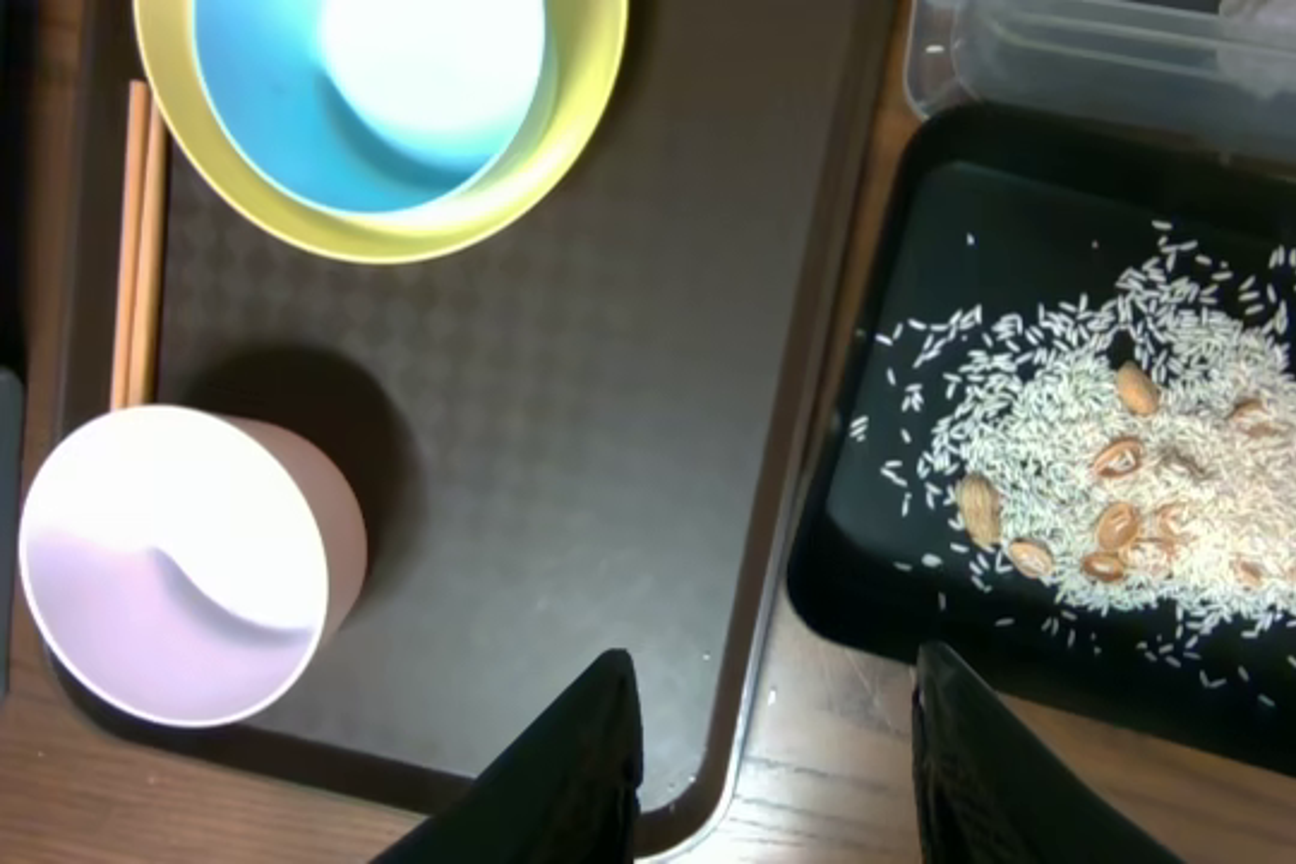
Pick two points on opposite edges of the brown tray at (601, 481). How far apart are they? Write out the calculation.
Real size ≈ 27.1 cm
Edges: (158, 308), (805, 437)
Size in the image = sqrt((805 - 158)^2 + (437 - 308)^2) = 660 px
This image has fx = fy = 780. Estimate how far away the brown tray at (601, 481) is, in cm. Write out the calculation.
Depth = focal length * real size / size in the image = 780 * 27.1 / 660 = 32.0 cm
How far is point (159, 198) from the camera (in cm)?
31.0
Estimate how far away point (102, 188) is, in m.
0.312
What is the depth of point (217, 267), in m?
0.314
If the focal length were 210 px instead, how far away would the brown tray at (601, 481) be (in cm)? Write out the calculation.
Depth = focal length * real size / size in the image = 210 * 27.1 / 660 = 8.6 cm
